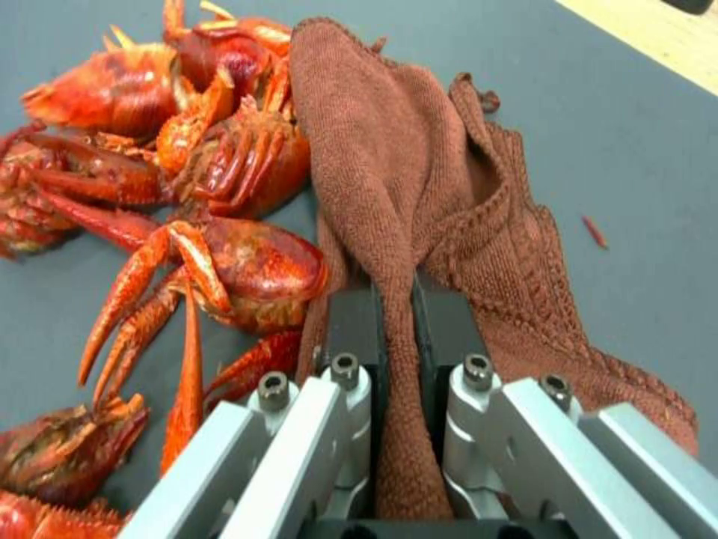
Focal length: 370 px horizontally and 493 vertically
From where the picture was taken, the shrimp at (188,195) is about fifteen centimetres away.
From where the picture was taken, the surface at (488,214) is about fifteen centimetres away.
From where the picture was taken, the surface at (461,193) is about fifteen centimetres away.
